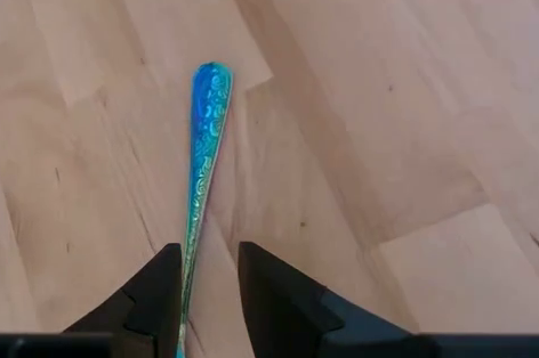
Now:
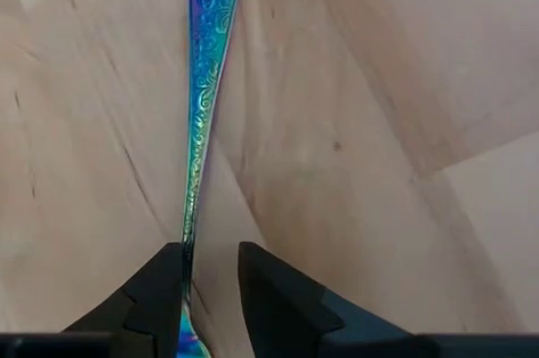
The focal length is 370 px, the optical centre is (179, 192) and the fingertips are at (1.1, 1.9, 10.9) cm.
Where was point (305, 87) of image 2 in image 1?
[280, 179]
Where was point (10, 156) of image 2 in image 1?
[50, 219]
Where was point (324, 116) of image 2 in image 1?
[294, 202]
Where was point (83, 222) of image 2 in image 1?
[106, 274]
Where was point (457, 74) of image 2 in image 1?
[390, 181]
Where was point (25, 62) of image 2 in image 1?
[65, 145]
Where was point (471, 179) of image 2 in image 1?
[400, 253]
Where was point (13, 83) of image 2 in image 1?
[54, 162]
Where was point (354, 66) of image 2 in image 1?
[316, 168]
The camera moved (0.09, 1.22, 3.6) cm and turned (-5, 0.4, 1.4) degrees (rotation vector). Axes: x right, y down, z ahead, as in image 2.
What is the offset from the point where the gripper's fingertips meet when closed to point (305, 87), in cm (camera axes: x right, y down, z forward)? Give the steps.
Same point in image 1: (280, 179)
Lens distortion: small
With the camera's turn undone = (280, 179) rotated by (5, -0.4, -1.4) degrees = (277, 144)
Parallax in y = 144 − 87 = 57 px
Pixels from centre = 144 − 192 = -48 px
Depth = (focal length × move down − pixels from centre × move ahead) / parallax = (370 × 1.22 − (-48) × 3.6) / 57 = (451.4 − (-172.8)) / 57 = 624.2 / 57 = 11.0 cm
Right of the camera = (x − centre x) × depth / focal length = (305 − 179) × 11.0 / 370 = 3.7 cm
Down from the camera = (y − centre y) × depth / focal length = (87 − 192) × 11.0 / 370 = -3.1 cm
Offset = (right, down, depth) − fingertips = (3.7, -3.1, 11.0) − (1.1, 1.9, 10.9) = (2.6, -5.0, 0.1) cm
Between the fingers? no
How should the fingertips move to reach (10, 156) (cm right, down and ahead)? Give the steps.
Same point in image 1: (50, 219)
Lens distortion: small
With the camera's turn undone = (50, 219) rotated by (5, -0.4, -1.4) degrees = (48, 190)
Parallax in x = 48 − 10 = 38 px
Pixels from centre = 48 − 179 = -131 px
Depth = (focal length × move right − pixels from centre × move ahead) / parallax = (370 × 0.09 − (-131) × 3.6) / 38 = (33.3 − (-471.6)) / 38 = 504.9 / 38 = 13.3 cm
Right of the camera = (x − centre x) × depth / focal length = (10 − 179) × 13.3 / 370 = -6.1 cm
Down from the camera = (y − centre y) × depth / focal length = (156 − 192) × 13.3 / 370 = -1.3 cm
Offset = (right, down, depth) − fingertips = (-6.1, -1.3, 13.3) − (1.1, 1.9, 10.9) = (-7.2, -3.2, 2.4) cm
Between the fingers? no
